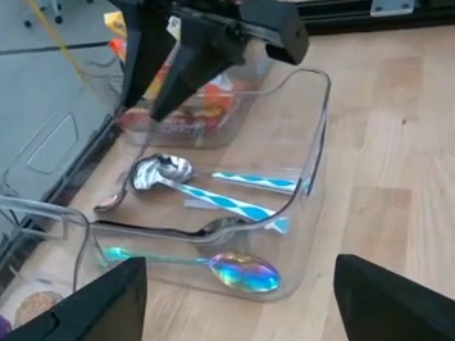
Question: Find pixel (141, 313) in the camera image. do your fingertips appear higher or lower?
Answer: higher

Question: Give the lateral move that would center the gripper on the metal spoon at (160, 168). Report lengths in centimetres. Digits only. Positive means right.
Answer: -5.2

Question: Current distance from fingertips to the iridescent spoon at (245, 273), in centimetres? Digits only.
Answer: 23.7

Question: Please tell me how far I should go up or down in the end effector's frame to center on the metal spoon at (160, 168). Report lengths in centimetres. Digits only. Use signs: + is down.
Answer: 6.7

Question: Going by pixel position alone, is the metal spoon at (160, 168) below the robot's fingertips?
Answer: no

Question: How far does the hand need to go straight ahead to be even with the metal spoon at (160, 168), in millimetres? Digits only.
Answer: 326

